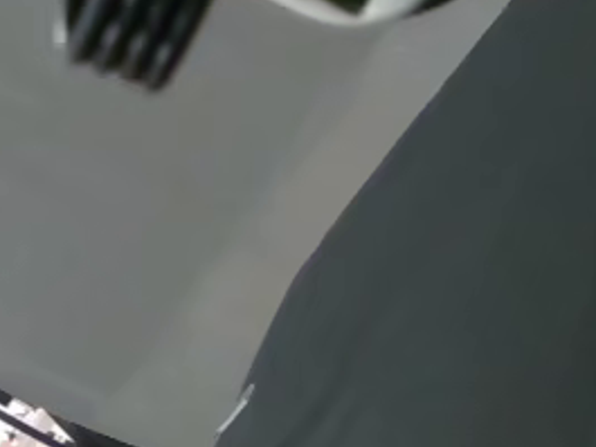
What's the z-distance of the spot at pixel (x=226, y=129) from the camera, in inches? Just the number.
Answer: 78.8
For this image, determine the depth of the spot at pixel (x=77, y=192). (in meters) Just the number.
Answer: 2.150
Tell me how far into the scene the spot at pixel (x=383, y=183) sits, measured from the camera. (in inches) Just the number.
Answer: 35.0
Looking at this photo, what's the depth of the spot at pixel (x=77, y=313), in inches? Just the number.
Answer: 91.9
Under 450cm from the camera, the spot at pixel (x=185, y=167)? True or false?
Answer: true
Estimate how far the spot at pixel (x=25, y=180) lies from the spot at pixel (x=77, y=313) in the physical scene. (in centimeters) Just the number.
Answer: 28.1
